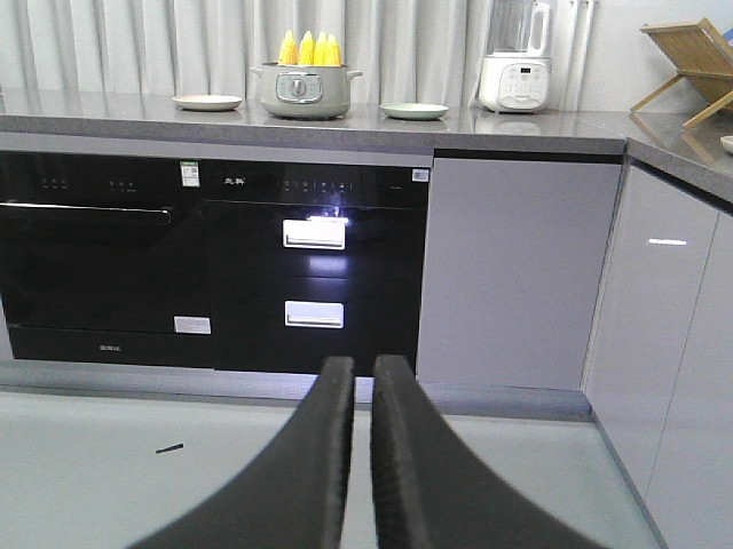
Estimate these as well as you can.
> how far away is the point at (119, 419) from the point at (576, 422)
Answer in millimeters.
Looks like 1314 millimeters.
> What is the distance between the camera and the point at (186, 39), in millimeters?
Looks like 1919 millimeters.
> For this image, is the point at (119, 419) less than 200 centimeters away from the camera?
Yes.
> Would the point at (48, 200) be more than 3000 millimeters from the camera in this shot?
No.
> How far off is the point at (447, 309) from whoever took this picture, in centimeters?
Roughly 155.8 centimeters.
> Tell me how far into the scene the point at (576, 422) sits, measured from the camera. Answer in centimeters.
Depth: 168.3 centimeters.
